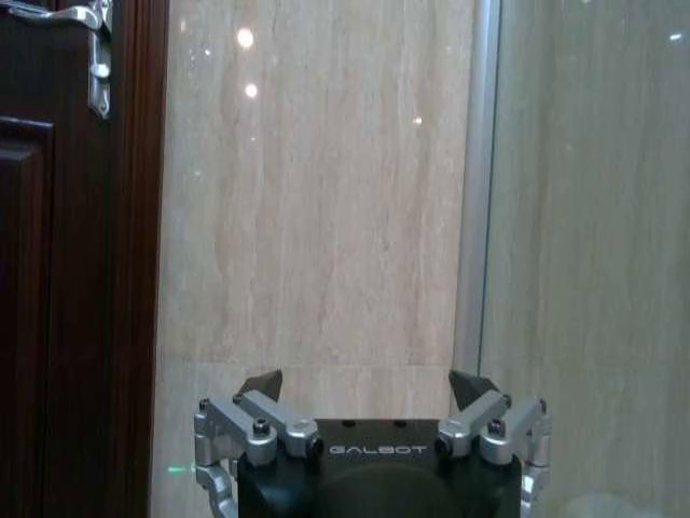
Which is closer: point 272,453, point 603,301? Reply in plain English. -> In this photo, of point 272,453 and point 603,301, the one closer to the camera is point 272,453.
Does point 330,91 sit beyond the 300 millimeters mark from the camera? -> yep
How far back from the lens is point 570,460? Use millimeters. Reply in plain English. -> Looking through the camera, point 570,460 is about 672 millimeters away.
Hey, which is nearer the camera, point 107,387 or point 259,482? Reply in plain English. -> The nearer to the camera, of point 107,387 and point 259,482, is point 259,482.
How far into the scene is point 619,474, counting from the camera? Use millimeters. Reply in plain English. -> Point 619,474 is at a depth of 738 millimeters.
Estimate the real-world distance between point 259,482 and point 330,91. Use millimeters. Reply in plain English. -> Between point 259,482 and point 330,91, the distance is 524 millimeters.
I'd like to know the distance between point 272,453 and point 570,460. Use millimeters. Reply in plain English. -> Going straight from point 272,453 to point 570,460 covers 764 millimeters.
